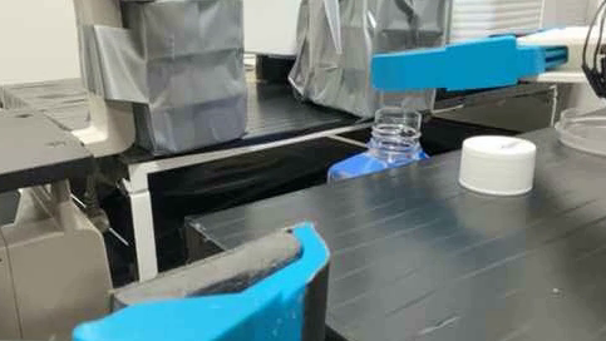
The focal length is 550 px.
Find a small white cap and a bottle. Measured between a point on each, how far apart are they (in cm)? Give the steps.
Small white cap: pixel (497, 164), depth ~ 31.1 cm
Bottle: pixel (393, 146), depth ~ 40.2 cm
Difference in the image plane ~ 3.6 cm
Depth difference = 40.2 - 31.1 = 9.1 cm
Distance = sqrt(difference in the image plane**2 + depth difference**2) = sqrt(3.6**2 + 9.1**2) = 9.8 cm
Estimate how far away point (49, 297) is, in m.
0.370
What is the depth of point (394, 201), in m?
0.311
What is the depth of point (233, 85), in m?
0.421
